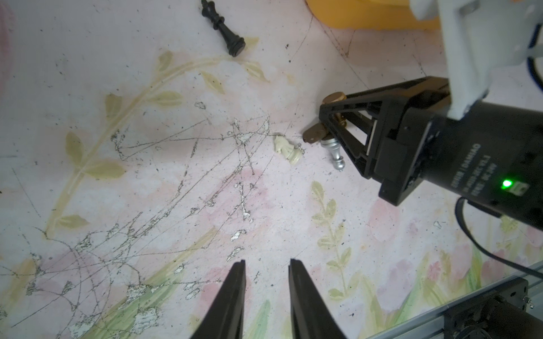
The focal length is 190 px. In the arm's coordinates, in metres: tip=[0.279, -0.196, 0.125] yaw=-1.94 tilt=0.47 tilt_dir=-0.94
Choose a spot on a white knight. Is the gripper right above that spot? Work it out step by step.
White knight: pixel (286, 148)
Where the gripper would land: (240, 208)
Gap right in the picture ≈ 0.049 m
Gap up in the picture ≈ 0.060 m
Picture right, in the arm's axes = (cos(yaw), sin(yaw)) = (cos(-1.94), sin(-1.94)) = (-0.361, -0.933)
Picture up, in the arm's axes = (-sin(yaw), cos(yaw)) = (0.933, -0.361)
Move = gap right · picture right + gap up · picture up = 0.049 · (-0.361, -0.933) + 0.060 · (0.933, -0.361) = (0.038, -0.067) m
Target = tip + move = (0.279, -0.196) + (0.038, -0.067) = (0.317, -0.263) m
Distance to move = √(0.038² + (-0.067)²) = 0.077 m
Lined up (within 0.02 m)? 0.077 ≥ 0.02, so no
